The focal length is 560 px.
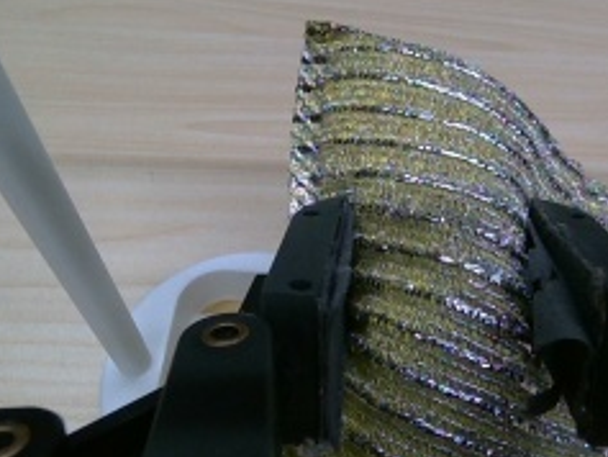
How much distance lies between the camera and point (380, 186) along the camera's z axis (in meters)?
0.103

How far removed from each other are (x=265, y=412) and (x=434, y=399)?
0.038 m

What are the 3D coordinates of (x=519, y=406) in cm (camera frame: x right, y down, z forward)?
(3.5, 2.9, 8.6)

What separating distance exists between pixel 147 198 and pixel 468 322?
140mm

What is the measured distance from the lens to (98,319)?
0.114m

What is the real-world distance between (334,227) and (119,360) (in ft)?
0.217

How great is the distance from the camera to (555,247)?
0.086m

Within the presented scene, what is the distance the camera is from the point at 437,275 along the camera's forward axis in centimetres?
9.2

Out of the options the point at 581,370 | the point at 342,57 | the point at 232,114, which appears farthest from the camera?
the point at 232,114

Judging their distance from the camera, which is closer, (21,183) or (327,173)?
(21,183)

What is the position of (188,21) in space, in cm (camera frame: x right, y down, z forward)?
(-5.1, -9.4, 26.2)

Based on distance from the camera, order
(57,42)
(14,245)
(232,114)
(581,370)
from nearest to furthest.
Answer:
(581,370)
(14,245)
(232,114)
(57,42)

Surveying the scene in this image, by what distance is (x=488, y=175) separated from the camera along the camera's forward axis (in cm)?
10.3

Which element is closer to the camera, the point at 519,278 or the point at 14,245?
the point at 519,278

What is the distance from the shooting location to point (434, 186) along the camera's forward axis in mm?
100

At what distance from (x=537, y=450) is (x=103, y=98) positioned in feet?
0.669

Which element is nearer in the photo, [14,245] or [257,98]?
[14,245]

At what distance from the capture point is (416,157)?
0.344 feet

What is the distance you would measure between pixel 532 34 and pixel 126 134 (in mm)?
192

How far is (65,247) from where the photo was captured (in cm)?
9.4

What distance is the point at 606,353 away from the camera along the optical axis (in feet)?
0.227

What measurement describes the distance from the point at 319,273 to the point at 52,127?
0.578 feet

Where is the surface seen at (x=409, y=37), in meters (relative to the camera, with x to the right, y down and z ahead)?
(0.050, -0.091, 0.258)
